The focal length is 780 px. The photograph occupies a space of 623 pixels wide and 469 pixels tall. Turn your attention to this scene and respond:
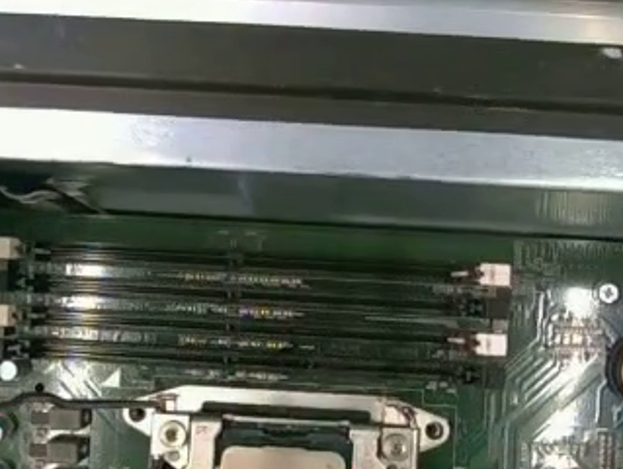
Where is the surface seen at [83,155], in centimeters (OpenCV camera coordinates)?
(-2.9, -1.0, 9.9)

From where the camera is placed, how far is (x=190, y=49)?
0.099 metres

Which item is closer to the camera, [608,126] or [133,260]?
[608,126]

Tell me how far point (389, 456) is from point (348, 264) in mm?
61

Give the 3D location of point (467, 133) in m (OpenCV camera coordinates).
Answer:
(0.020, -0.013, 0.101)

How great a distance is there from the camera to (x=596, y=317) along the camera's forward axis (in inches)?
9.86

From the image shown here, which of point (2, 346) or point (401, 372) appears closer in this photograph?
point (2, 346)

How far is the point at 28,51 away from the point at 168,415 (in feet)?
0.530

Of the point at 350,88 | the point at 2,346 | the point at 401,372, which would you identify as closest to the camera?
the point at 350,88

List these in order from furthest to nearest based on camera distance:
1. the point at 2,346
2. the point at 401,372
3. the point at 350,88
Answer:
the point at 401,372, the point at 2,346, the point at 350,88

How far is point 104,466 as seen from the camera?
0.786ft

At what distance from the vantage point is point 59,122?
0.098 m

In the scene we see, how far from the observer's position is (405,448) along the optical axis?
23.8cm

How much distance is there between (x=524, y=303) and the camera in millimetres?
250

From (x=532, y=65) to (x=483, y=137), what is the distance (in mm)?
11

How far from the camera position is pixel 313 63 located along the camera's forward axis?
99mm

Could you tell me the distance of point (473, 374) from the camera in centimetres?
23.3

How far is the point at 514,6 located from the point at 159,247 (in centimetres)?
15.1

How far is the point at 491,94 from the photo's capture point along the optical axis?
10.0 cm

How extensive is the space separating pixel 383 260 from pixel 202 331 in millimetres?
62

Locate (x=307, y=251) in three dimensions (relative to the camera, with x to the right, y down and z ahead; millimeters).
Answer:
(-1, 5, 247)

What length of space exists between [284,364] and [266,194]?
0.064 meters
